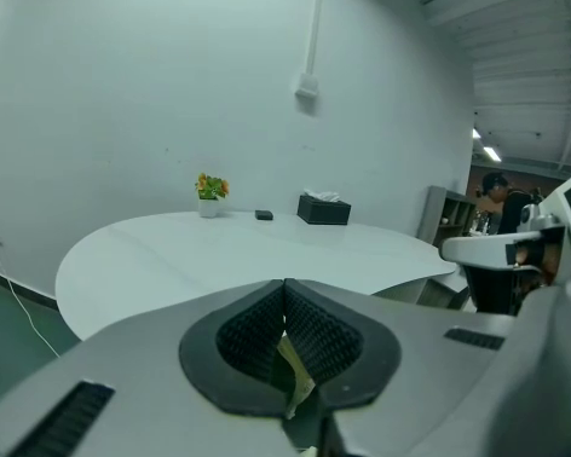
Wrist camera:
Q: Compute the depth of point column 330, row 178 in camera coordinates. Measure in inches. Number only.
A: 32.7
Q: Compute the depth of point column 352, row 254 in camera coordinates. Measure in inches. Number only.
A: 20.9
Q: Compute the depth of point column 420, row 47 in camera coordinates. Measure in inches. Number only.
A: 27.8
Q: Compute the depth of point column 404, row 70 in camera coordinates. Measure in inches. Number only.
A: 29.2
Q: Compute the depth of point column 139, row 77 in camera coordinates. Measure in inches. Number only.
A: 16.4
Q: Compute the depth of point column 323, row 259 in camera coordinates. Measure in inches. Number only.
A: 18.8
